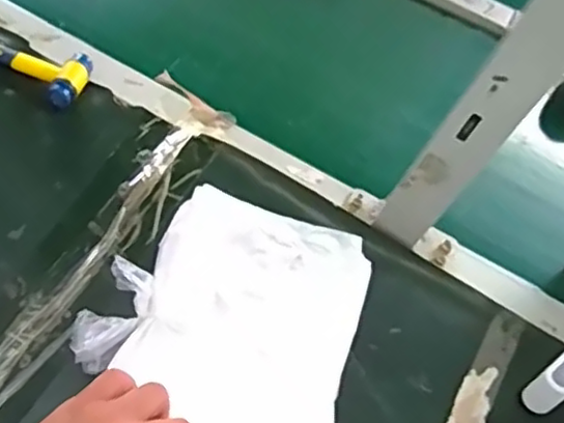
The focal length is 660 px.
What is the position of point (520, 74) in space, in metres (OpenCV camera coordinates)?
(0.141, -0.081, 0.467)

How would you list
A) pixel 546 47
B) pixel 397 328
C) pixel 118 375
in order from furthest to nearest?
pixel 397 328, pixel 546 47, pixel 118 375

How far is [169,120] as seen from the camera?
2.080 ft

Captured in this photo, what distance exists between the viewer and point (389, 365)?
542 millimetres

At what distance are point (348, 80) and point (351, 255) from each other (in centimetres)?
26.6

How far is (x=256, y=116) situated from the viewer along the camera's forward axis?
697 mm

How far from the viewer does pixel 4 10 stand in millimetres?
660

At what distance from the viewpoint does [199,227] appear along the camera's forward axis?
1.613 ft

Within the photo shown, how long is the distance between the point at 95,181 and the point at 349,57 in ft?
1.027

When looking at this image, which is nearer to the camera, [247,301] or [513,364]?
[247,301]

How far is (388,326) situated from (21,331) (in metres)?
0.293

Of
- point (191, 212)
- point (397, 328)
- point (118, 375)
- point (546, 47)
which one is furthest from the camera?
point (397, 328)

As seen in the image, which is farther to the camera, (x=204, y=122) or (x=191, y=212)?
(x=204, y=122)

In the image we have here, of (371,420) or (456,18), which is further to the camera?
(456,18)

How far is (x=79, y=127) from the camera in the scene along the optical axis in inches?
23.78

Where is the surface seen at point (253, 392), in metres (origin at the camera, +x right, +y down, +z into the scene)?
(-0.019, 0.124, 0.451)

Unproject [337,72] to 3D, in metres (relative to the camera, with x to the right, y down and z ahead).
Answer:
(0.050, -0.139, 0.735)

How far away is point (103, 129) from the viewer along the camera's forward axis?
0.607 metres

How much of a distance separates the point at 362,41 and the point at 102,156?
320mm

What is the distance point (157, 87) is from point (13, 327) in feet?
0.955

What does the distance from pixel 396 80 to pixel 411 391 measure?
33.9cm

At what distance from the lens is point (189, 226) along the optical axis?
19.52 inches

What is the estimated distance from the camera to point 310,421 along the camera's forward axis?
457 millimetres
